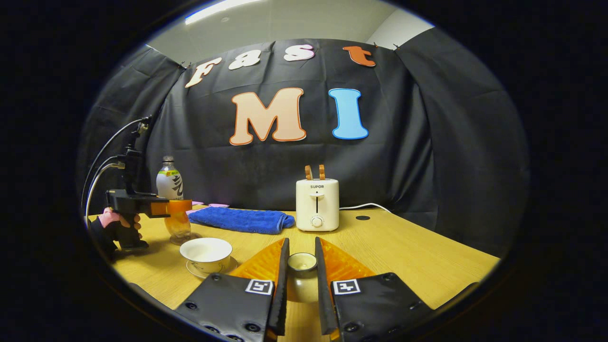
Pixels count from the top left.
- Depth estimate for the tabletop located at [404, 251], please. A rough figure will do. Tell me briefly.
- 23 centimeters.
- Is the point at [212, 160] nearer to the point the photo was taken from than the toaster located at [317, 204]? Answer yes or no.
- no
- Please report the distance between the lens and the teacup located at [206, 253]. A rough figure will do. Tell me briefly.
- Around 17 centimeters.
- is the towel located at [241, 220] more distant from the lens than the point at [239, 125]
Answer yes or no.
- no
